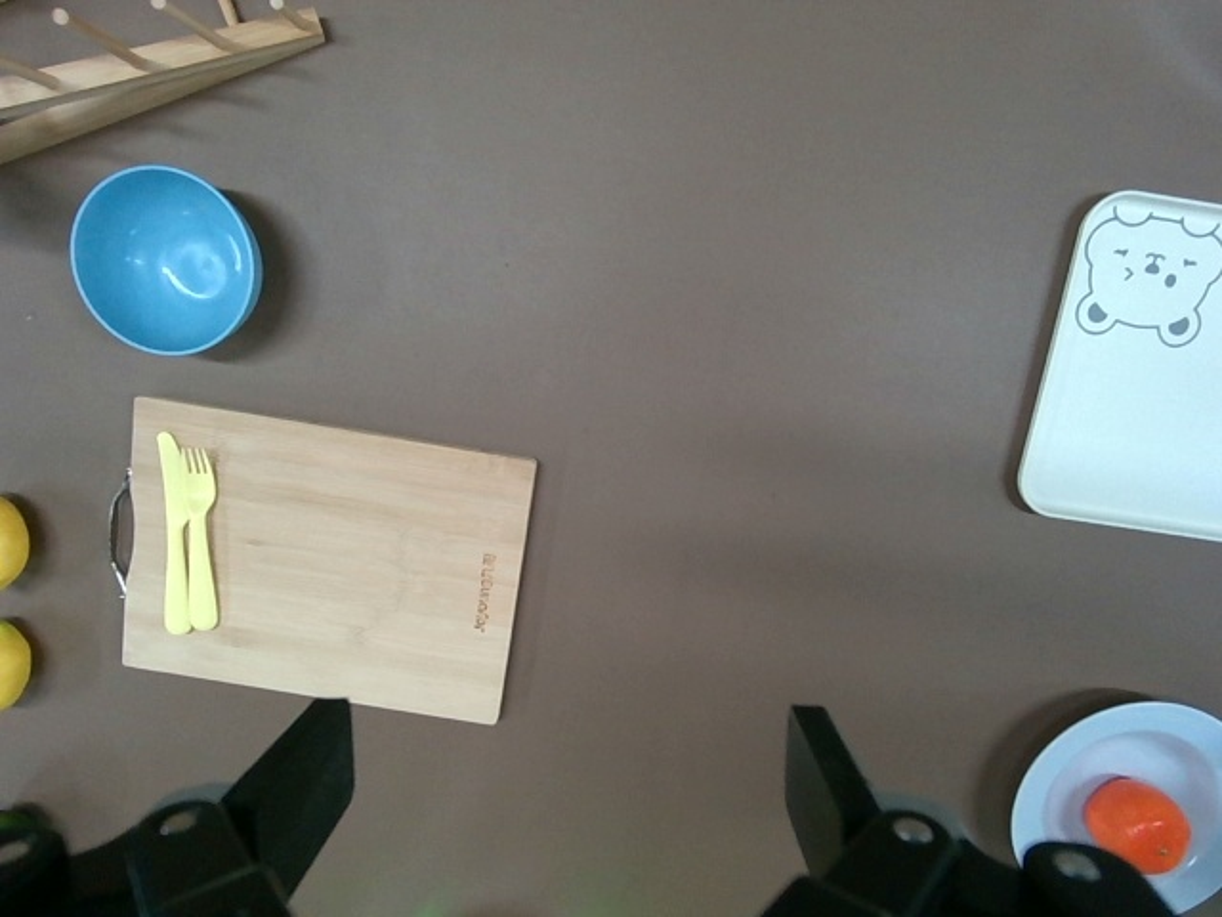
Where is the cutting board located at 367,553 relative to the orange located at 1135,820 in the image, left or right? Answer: left
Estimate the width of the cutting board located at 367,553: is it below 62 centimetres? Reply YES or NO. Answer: YES
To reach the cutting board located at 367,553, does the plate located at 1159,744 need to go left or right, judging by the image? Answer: left
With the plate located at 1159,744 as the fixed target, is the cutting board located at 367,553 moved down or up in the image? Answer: down
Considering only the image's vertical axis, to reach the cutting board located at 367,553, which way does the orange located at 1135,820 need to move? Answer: up
